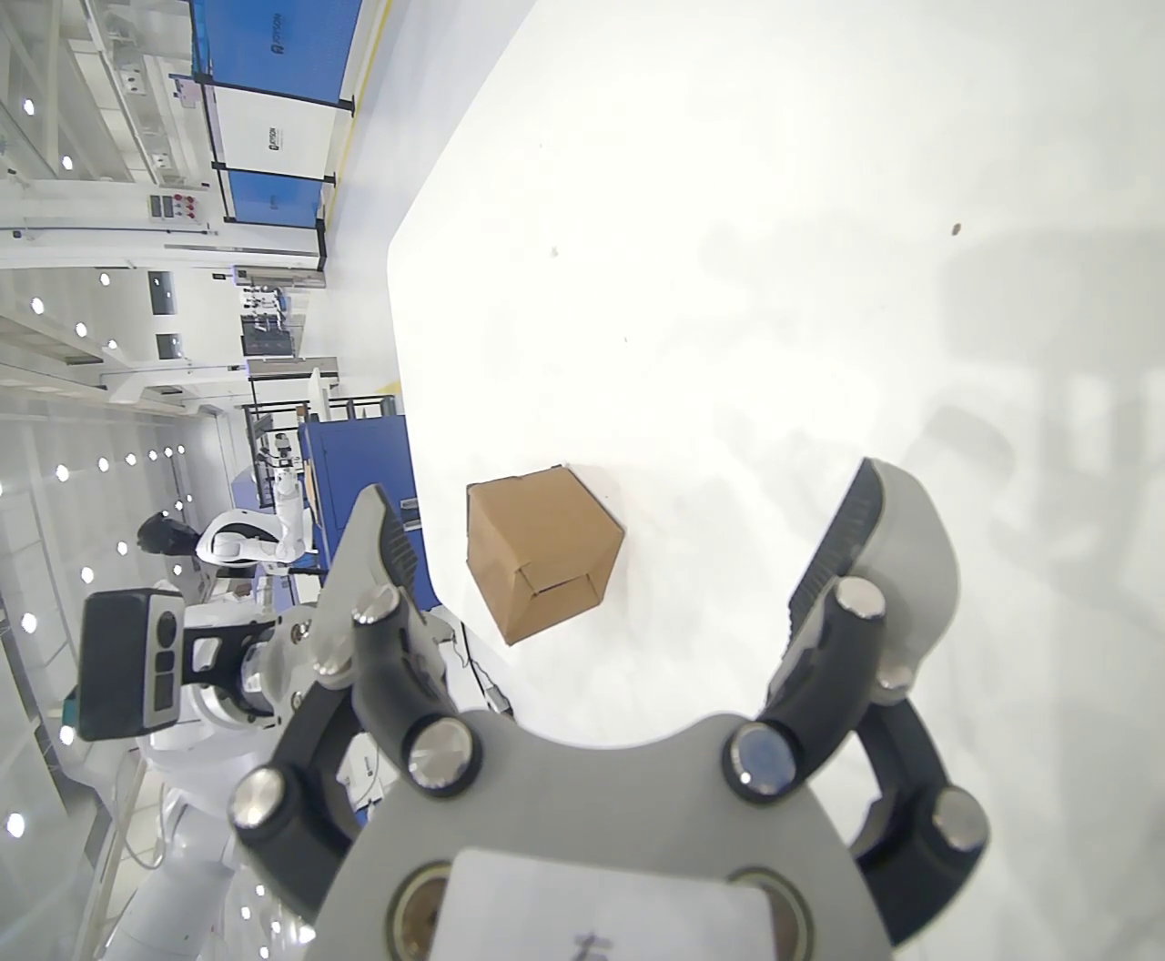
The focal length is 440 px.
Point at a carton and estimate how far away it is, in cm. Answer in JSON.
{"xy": [541, 557], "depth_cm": 27.0}
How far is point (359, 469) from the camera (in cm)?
124.6
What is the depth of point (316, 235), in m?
4.889
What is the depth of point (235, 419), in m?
5.539
